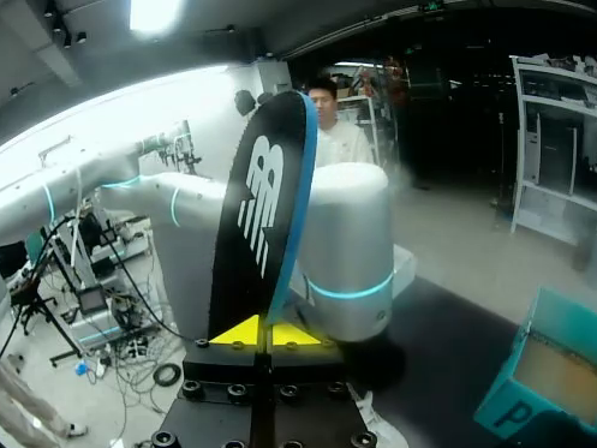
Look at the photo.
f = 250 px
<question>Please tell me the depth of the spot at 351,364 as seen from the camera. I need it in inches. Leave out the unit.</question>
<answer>19.9</answer>
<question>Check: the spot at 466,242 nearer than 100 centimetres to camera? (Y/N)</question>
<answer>N</answer>
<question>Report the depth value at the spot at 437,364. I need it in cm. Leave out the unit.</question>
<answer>44.6</answer>
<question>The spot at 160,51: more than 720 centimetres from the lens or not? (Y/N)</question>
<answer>N</answer>
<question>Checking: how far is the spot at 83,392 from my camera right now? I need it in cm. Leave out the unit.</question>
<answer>97.8</answer>
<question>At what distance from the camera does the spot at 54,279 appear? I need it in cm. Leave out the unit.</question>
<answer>248.7</answer>
